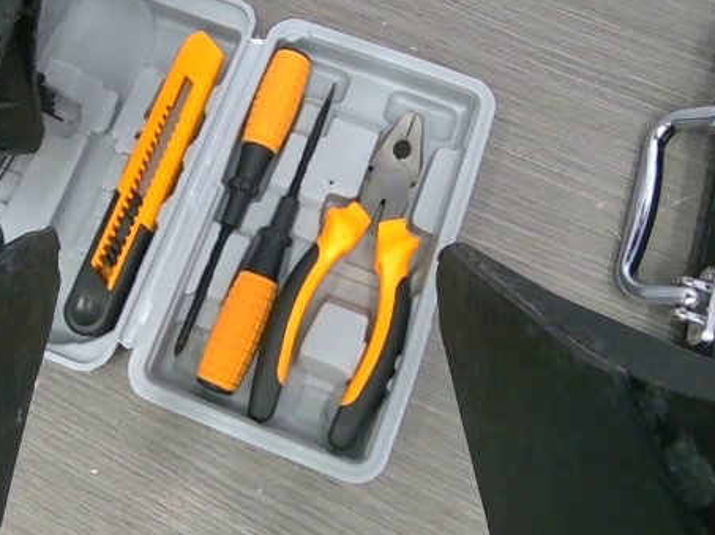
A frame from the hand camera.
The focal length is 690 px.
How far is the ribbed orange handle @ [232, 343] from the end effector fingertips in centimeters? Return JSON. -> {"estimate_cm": 16.7}
